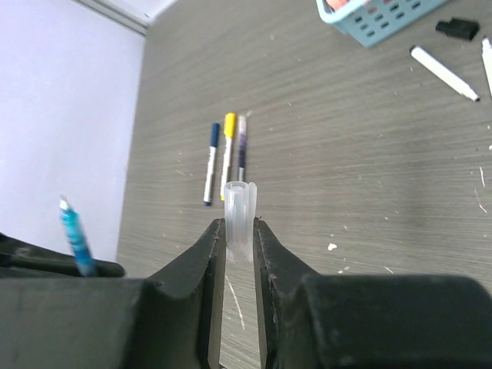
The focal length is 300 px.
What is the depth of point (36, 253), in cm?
19.7
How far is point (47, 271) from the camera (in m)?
0.196
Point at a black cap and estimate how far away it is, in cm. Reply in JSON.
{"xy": [457, 28], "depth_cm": 26.8}
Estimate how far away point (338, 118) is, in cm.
35.4
